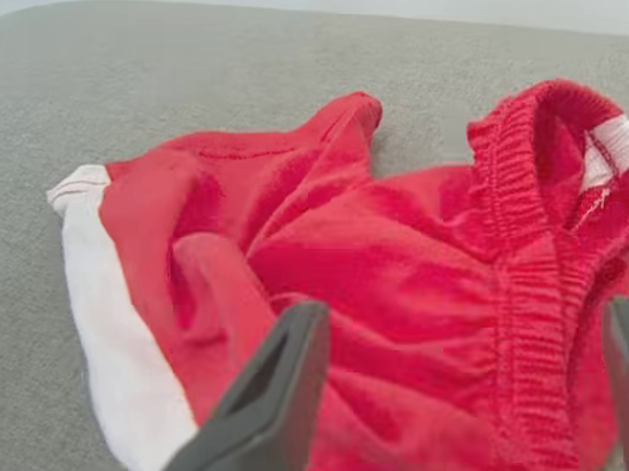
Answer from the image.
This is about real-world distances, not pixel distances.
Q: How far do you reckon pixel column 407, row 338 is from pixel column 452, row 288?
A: 1.9 centimetres
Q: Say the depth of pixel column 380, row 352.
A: 17.0 centimetres
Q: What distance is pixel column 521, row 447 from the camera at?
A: 14.3 centimetres
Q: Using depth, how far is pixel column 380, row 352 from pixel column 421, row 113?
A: 21.5 centimetres
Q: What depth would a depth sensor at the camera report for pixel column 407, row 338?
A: 17.8 centimetres
